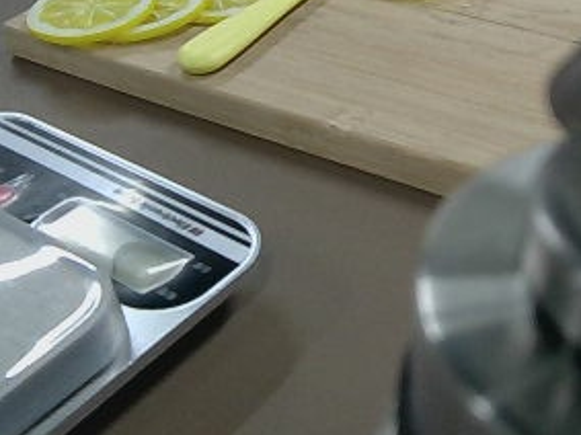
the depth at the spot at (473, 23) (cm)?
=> 42.0 cm
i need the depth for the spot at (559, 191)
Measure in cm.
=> 16.7 cm
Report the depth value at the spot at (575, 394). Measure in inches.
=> 6.1 in
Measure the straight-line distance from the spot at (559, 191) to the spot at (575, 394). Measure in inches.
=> 1.4 in
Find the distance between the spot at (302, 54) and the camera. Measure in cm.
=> 40.9 cm
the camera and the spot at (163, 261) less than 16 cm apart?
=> no
